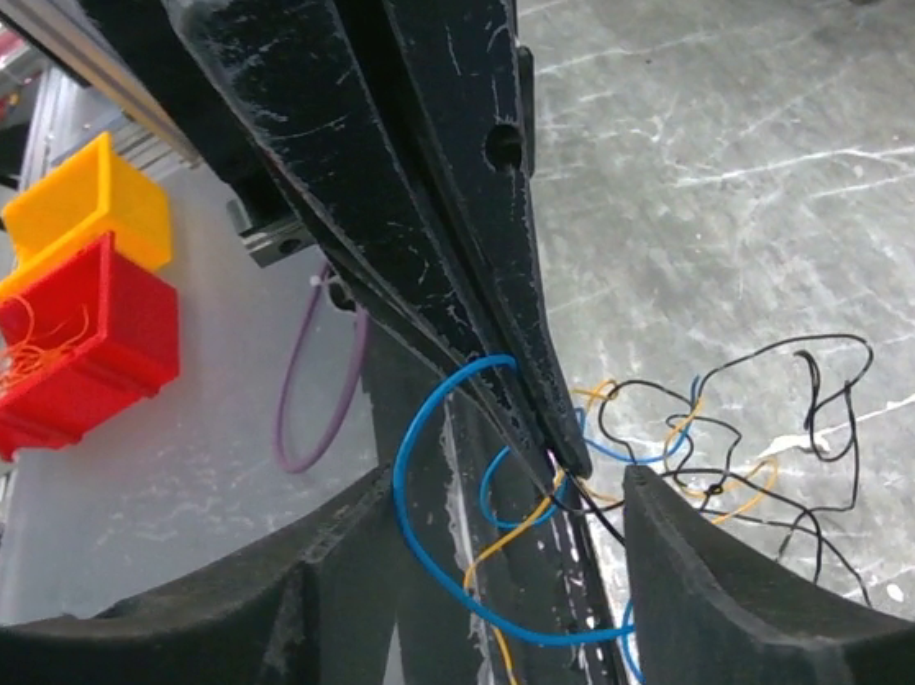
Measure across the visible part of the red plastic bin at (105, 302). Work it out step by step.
Real size ≈ 13.6 cm
Edges: (29, 285), (114, 414)
Size in pixels = √((114 - 29)² + (414 - 285)²) = 154 px
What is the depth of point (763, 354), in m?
0.396
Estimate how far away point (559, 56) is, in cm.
57.2
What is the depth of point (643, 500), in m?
0.118
